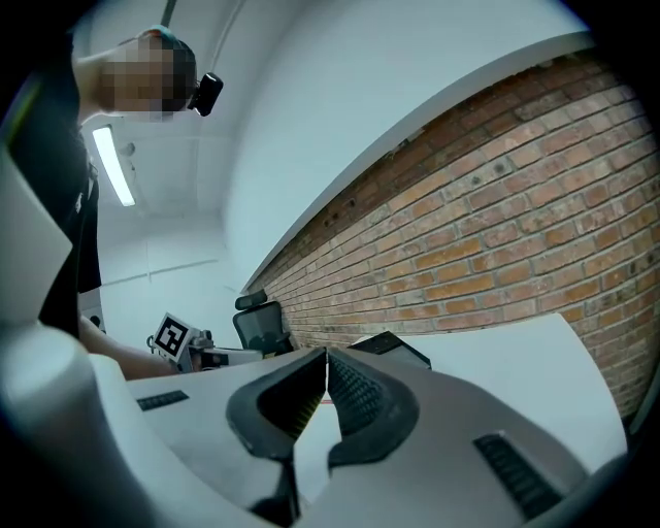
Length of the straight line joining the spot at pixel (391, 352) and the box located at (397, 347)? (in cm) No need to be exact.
3 centimetres

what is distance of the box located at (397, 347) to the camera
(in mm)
419 millimetres

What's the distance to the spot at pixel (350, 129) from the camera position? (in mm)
430 millimetres

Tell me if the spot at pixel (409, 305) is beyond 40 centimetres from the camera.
Yes

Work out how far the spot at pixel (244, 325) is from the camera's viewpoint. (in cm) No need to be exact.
136 centimetres

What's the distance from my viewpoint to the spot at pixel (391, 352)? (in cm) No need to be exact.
41 centimetres

